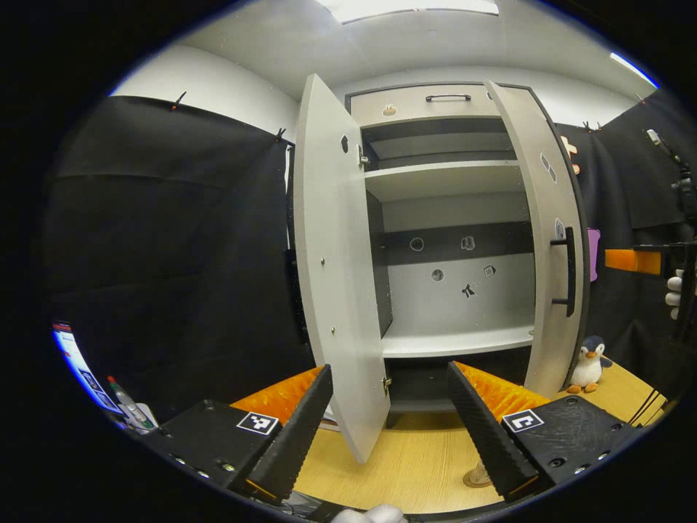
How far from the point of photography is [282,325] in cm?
105.3

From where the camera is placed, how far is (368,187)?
53.4 cm

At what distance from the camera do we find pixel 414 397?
0.492 metres

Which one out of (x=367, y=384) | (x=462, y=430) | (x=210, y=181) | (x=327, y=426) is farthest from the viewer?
(x=210, y=181)

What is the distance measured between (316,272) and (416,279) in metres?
0.494

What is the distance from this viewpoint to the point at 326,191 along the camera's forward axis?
296 mm

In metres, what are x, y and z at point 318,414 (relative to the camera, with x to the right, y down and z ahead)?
(-0.023, 0.102, 0.110)

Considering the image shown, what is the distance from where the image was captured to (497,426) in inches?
2.24

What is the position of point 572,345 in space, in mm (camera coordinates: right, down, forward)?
(457, 206, 282)

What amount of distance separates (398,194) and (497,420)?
0.626 m

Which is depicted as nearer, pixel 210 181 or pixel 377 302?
pixel 377 302

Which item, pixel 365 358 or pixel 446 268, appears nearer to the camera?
pixel 365 358

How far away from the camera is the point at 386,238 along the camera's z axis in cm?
70.3

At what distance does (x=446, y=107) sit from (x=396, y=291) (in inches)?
23.99

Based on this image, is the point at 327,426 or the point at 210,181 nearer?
the point at 327,426

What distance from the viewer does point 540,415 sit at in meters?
0.049

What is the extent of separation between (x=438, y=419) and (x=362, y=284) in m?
0.558

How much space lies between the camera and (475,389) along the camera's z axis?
0.094 meters

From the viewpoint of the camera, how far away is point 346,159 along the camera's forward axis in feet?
1.235

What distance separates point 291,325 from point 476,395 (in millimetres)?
1116

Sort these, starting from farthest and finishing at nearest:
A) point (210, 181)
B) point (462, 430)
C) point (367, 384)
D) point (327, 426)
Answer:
point (210, 181), point (327, 426), point (462, 430), point (367, 384)

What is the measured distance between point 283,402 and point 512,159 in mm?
854

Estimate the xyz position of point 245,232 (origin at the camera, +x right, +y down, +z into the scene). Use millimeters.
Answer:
(-441, -135, 914)
